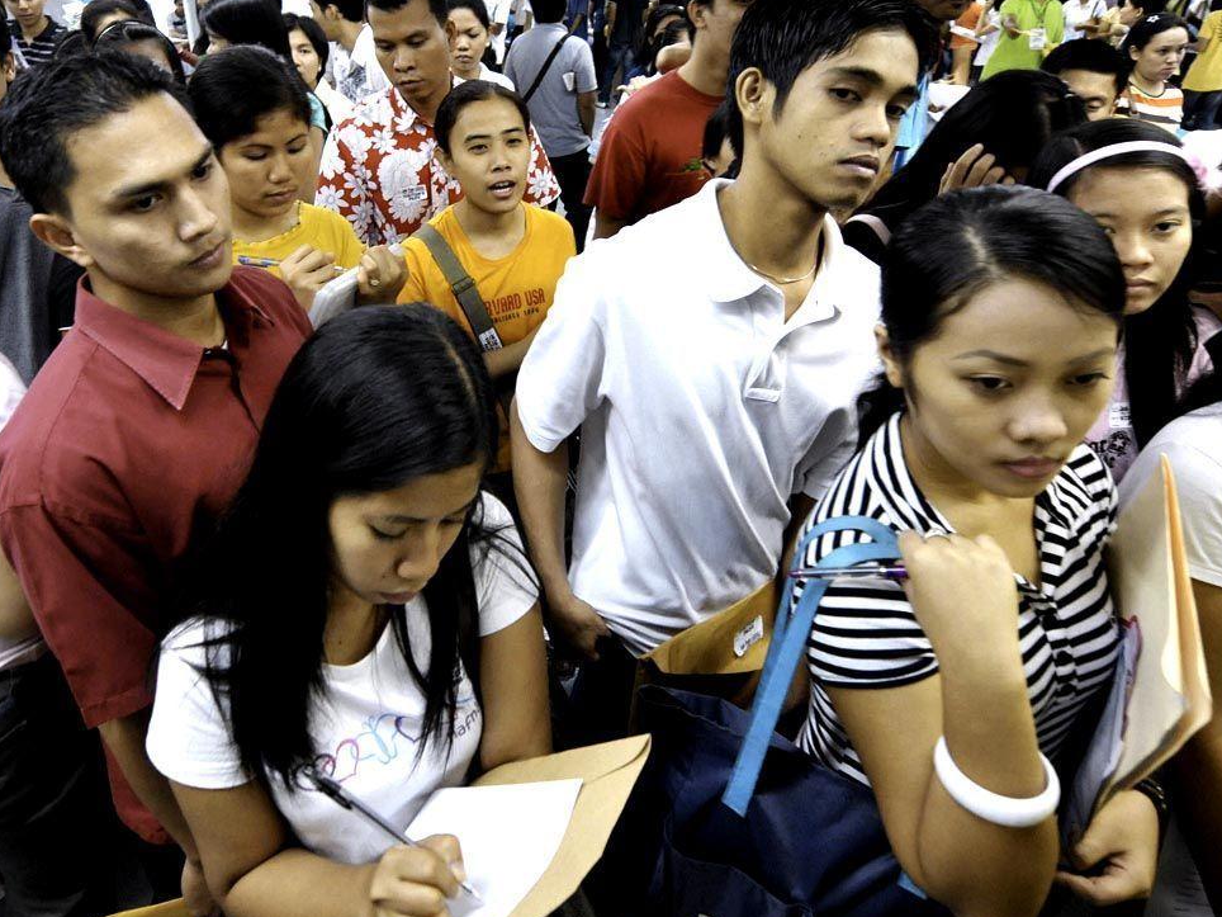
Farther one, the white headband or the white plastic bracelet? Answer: The white headband
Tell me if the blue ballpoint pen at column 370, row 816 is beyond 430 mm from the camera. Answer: Yes
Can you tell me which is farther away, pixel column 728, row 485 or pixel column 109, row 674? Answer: Pixel column 728, row 485
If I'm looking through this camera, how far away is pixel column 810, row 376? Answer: 1001 mm
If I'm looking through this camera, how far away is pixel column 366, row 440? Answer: 701 mm
